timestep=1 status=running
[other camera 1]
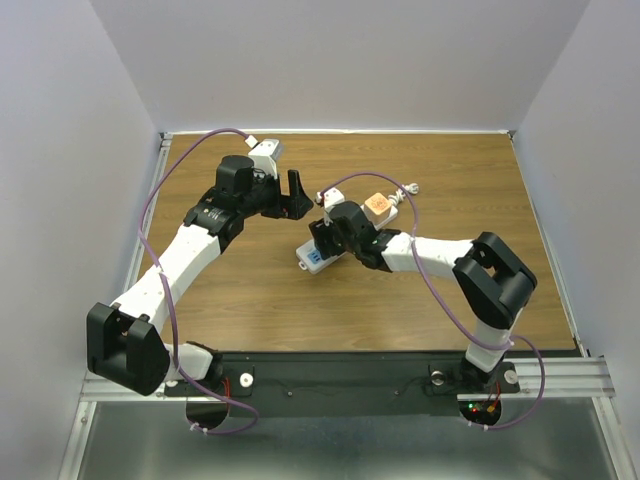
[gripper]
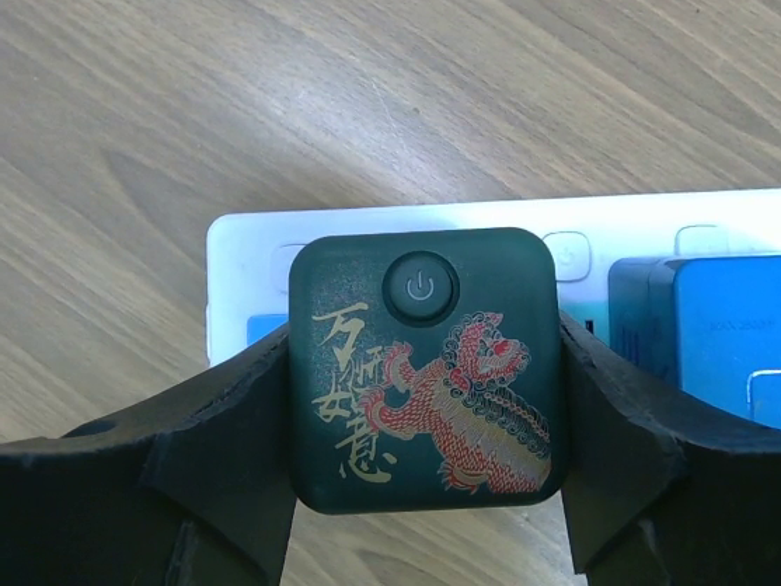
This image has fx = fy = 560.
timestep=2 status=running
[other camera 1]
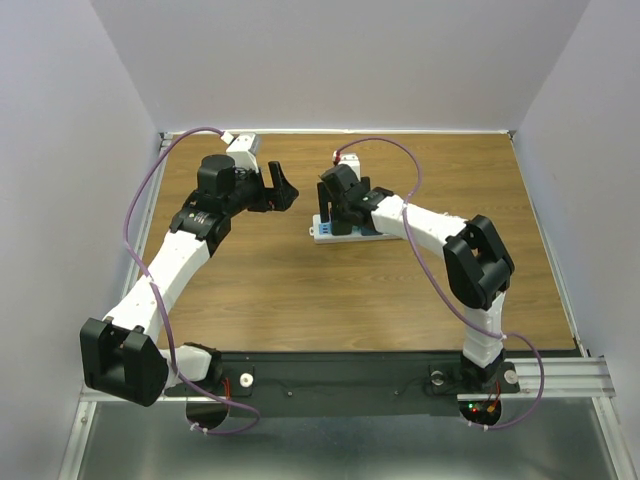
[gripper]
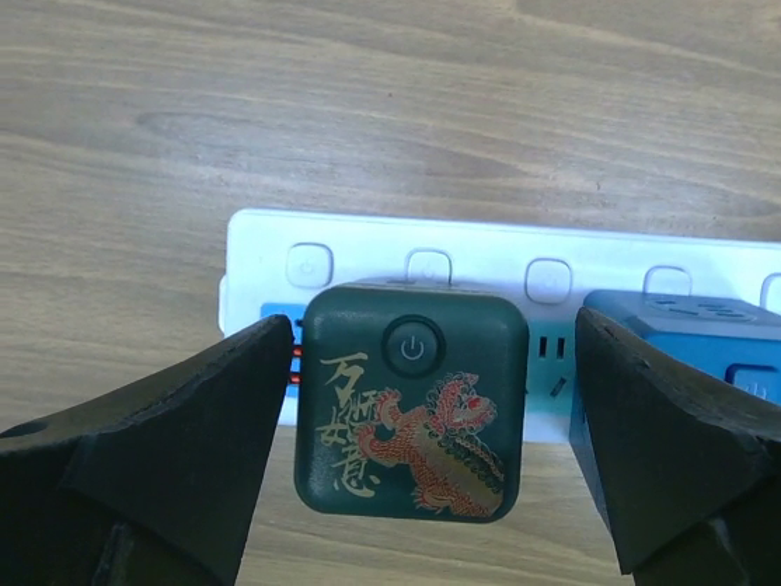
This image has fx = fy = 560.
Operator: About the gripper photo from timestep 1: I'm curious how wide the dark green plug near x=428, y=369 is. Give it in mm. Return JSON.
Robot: {"answer_mm": 51}
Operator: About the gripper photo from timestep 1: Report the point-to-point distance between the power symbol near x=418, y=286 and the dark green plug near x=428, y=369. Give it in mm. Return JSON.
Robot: {"answer_mm": 16}
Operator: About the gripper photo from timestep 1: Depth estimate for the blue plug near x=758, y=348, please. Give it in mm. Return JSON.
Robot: {"answer_mm": 116}
